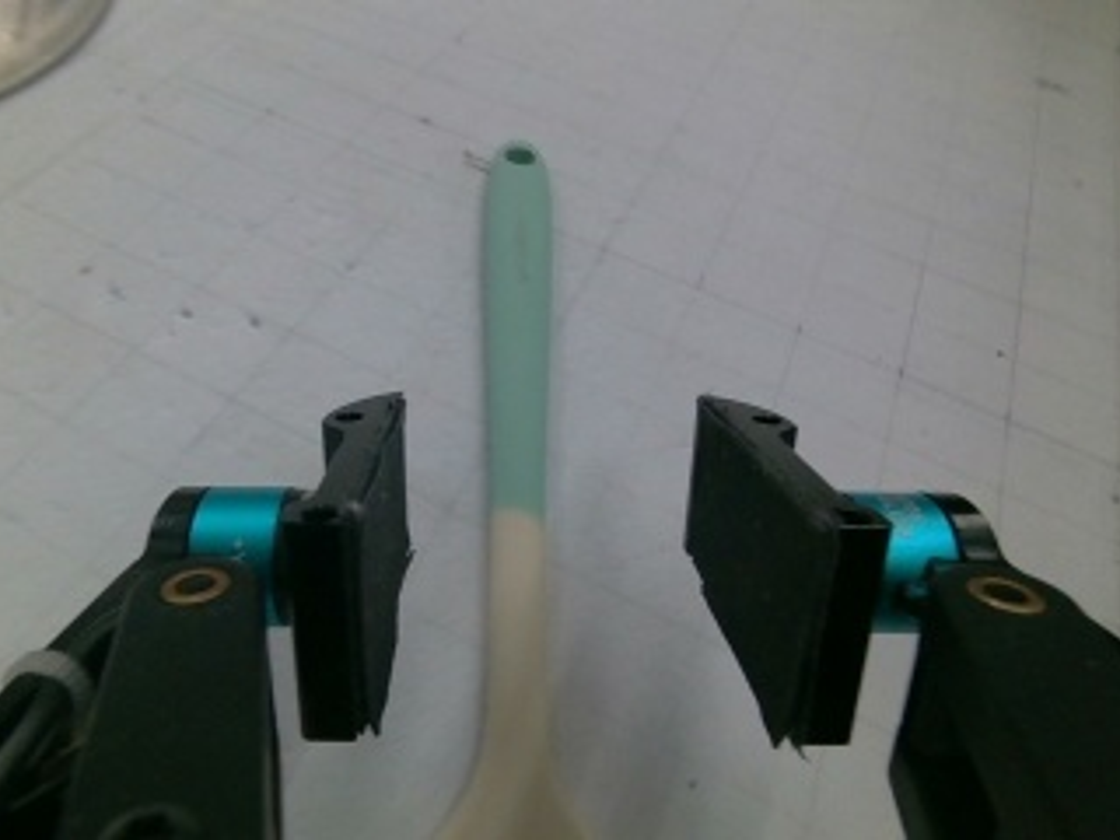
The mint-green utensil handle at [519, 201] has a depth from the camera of 0.18 m.
